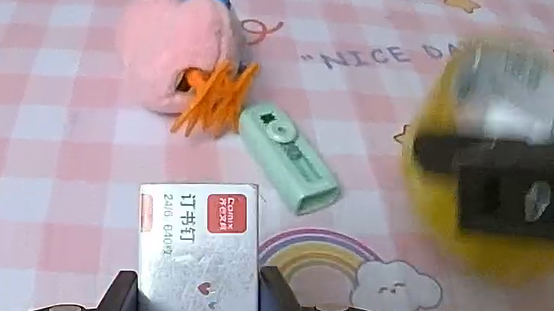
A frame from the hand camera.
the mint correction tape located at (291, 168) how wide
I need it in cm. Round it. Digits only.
3
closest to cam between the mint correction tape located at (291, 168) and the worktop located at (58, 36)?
mint correction tape
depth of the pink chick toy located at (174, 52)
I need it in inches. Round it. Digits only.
11
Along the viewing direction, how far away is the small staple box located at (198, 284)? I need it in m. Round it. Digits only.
0.14
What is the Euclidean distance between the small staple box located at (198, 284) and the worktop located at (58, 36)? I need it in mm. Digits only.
266
